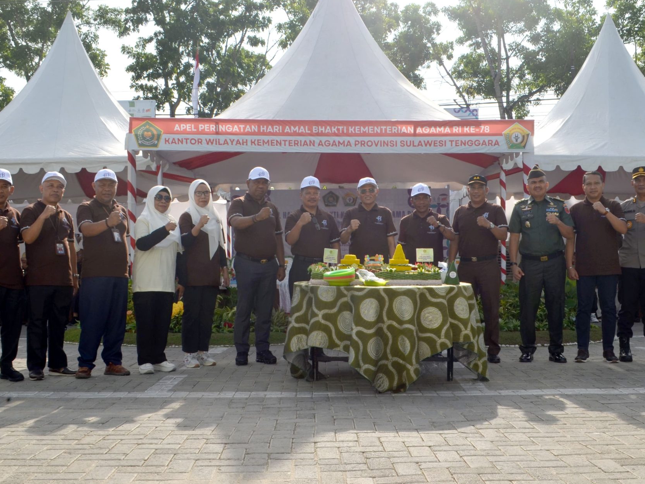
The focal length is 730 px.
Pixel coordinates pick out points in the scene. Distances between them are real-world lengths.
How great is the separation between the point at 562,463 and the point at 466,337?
2.39m

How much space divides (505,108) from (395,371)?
2608cm

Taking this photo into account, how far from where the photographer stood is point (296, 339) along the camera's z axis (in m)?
6.72

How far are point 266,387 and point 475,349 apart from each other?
1921mm

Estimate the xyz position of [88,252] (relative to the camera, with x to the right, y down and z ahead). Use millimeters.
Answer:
(-2292, 102, 7288)

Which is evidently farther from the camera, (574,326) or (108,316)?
(574,326)

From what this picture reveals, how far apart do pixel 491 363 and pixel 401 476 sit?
4432 mm

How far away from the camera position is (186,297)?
7.88 m

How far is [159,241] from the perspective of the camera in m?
7.41

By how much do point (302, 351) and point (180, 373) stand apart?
1.47 meters

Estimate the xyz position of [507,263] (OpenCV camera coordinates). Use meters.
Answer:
(2.37, 0.28, 9.32)

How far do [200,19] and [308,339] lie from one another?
92.0ft

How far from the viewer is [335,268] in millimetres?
6964

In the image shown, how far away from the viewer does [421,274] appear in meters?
6.58

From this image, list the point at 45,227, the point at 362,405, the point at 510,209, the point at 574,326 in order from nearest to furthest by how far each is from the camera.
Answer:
1. the point at 362,405
2. the point at 45,227
3. the point at 574,326
4. the point at 510,209

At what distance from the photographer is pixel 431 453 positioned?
170 inches

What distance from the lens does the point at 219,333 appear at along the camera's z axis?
1045cm

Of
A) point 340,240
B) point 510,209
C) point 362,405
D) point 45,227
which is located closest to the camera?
point 362,405

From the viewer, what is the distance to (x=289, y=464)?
4.12 metres

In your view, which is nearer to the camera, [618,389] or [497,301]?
[618,389]

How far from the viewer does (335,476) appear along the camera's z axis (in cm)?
388

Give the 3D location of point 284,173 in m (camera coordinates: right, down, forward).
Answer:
(-0.73, -1.34, 14.32)

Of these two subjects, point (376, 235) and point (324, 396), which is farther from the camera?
point (376, 235)
